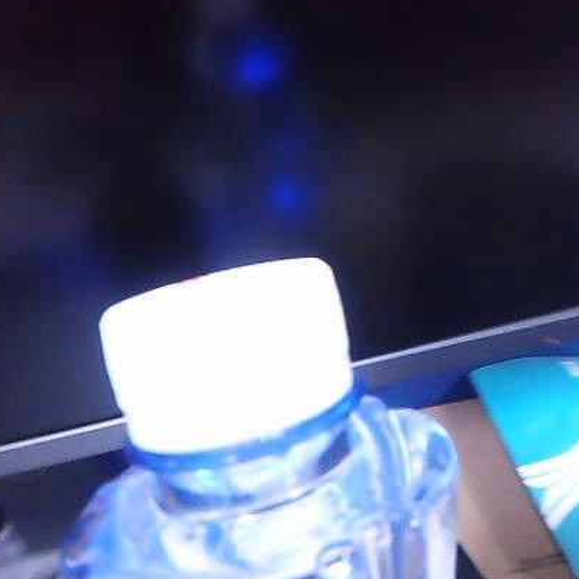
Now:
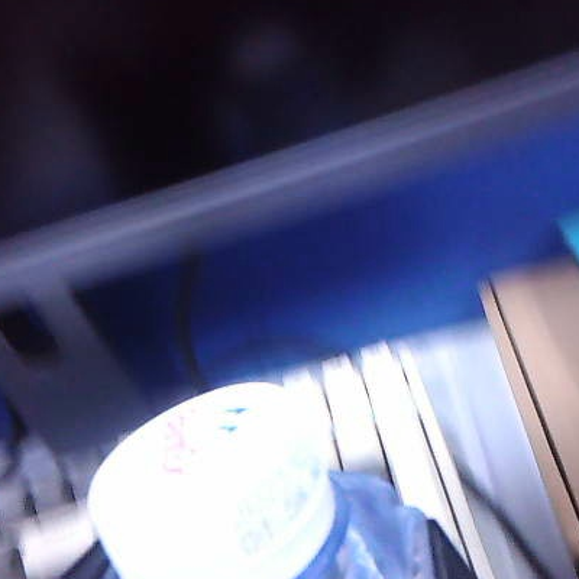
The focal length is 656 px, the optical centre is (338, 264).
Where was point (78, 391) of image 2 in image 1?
[62, 493]
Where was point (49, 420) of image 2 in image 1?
[30, 516]
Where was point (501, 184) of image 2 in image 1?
hidden
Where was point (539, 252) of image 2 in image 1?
[453, 390]
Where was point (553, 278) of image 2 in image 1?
[463, 412]
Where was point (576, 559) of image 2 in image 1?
out of view
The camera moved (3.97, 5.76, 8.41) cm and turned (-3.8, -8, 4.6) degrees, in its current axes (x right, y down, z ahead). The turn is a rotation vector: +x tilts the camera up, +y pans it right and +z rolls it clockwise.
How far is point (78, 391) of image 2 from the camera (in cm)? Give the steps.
In image 1: (62, 493)
Lens distortion: small
Corrected for the turn = (62, 493) rotated by (3.8, 8, -4.6) degrees = (185, 453)
Parallax in x = 185 - 78 = 107 px
Pixels from centre = 185 - 338 = -153 px
Depth = (focal length * move right - pixels from centre * move ahead) / parallax = (656 * 3.97 - (-153) * 8.41) / 107 = (2604.32 - (-1286.73)) / 107 = 3891.05 / 107 = 36.4 cm
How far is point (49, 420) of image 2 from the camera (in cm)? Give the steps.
In image 1: (30, 516)
Lens distortion: small
Corrected for the turn = (30, 516) rotated by (3.8, 8, -4.6) degrees = (159, 474)
Parallax in x = 159 - 49 = 110 px
Pixels from centre = 159 - 338 = -179 px
Depth = (focal length * move right - pixels from centre * move ahead) / parallax = (656 * 3.97 - (-179) * 8.41) / 110 = (2604.32 - (-1505.39)) / 110 = 4109.71 / 110 = 37.4 cm
